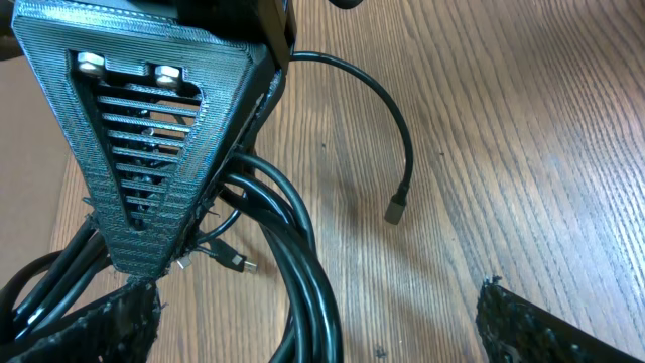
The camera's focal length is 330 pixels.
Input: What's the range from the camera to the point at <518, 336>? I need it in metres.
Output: 0.077 metres
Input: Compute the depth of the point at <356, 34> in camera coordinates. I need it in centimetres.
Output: 37.5 centimetres
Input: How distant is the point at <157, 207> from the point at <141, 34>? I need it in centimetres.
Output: 4.8 centimetres
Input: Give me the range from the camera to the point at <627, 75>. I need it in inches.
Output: 10.3 inches
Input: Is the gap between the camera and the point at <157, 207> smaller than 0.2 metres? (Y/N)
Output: Y
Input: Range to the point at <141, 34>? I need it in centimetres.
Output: 7.9 centimetres
